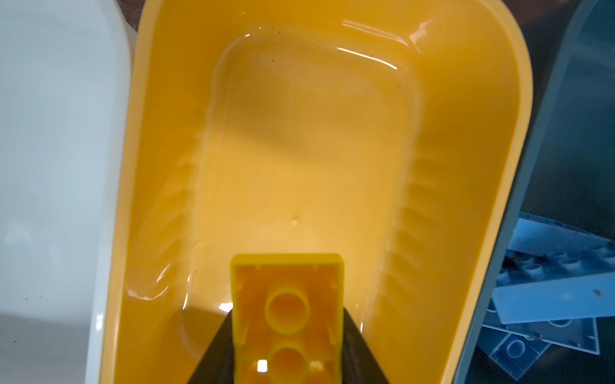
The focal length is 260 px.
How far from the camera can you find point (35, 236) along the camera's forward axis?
0.15 metres

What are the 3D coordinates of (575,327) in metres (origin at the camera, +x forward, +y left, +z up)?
(0.171, -0.158, -0.074)

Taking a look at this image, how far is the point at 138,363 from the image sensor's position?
13.5 cm

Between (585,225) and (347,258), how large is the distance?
18.0cm

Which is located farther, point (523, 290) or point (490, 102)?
point (523, 290)

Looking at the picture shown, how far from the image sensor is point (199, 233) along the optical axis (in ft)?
0.55

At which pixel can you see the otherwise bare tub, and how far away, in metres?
[300, 126], 0.165 metres

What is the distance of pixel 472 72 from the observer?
130mm

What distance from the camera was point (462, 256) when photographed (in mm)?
137

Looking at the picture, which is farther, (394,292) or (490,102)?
(394,292)

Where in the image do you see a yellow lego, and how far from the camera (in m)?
(286, 306), 0.074 m

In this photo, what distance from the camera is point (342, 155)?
0.17m

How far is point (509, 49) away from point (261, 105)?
0.400ft

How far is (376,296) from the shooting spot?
0.634 ft

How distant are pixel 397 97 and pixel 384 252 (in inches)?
3.87

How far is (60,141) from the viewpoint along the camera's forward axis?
146 mm

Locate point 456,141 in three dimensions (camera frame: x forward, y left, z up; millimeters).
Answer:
(146, -80, 26)

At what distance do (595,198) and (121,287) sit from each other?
30.7 cm

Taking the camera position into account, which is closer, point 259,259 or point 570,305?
point 259,259
